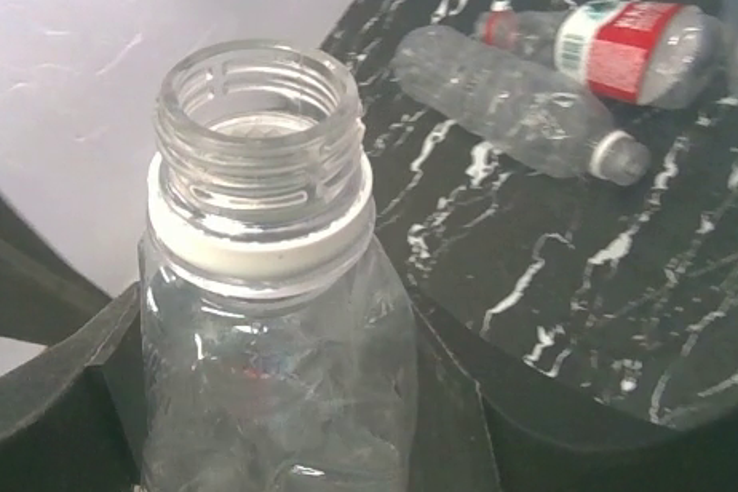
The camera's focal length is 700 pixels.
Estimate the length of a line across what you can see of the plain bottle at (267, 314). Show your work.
True size ≈ 4.4 cm
Edges: (144, 311), (412, 318)
Size in the image = √((412 − 144)² + (318 − 311)²) = 268 px
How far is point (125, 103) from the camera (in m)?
0.712
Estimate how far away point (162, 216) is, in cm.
10.3
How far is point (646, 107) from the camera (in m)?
0.462
